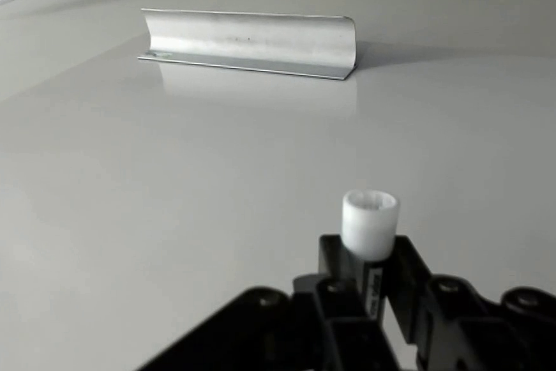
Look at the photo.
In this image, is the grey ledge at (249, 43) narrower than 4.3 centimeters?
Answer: no
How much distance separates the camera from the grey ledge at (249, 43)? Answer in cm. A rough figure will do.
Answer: 57 centimeters
